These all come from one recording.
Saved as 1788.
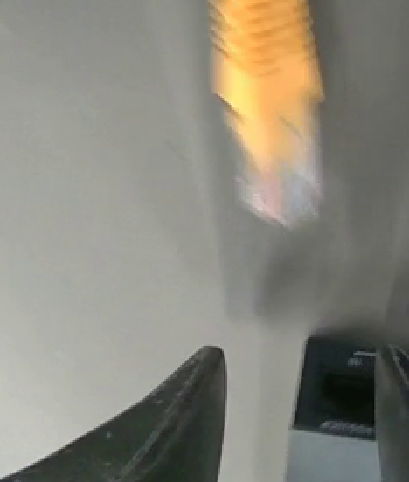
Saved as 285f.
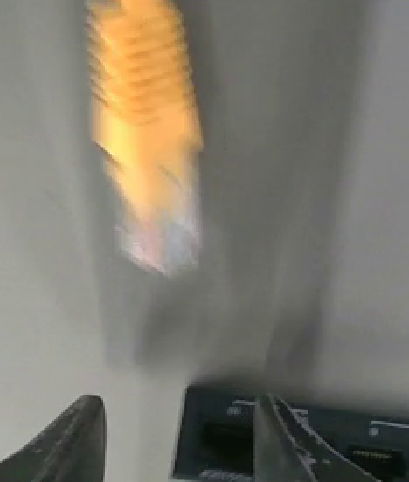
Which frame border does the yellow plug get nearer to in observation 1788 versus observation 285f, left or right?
right

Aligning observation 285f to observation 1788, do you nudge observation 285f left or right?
right

